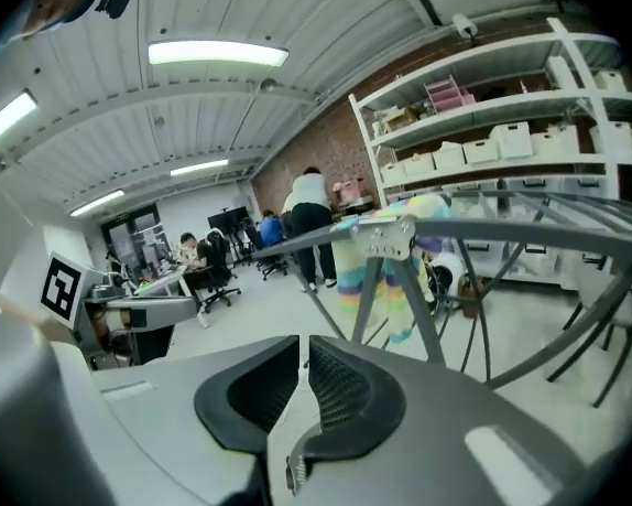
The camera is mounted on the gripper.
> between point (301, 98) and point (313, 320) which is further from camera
point (301, 98)
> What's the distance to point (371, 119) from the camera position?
about 179 cm
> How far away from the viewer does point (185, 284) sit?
about 152 cm
